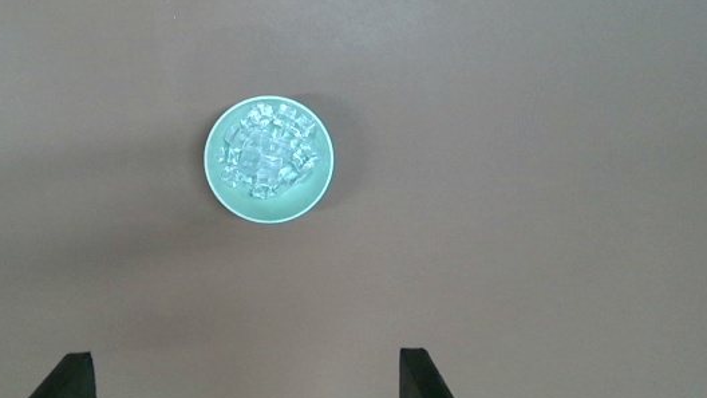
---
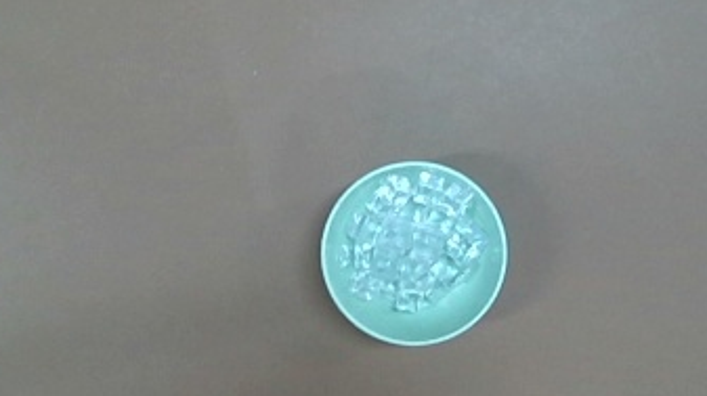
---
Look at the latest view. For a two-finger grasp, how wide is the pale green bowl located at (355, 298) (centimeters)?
14
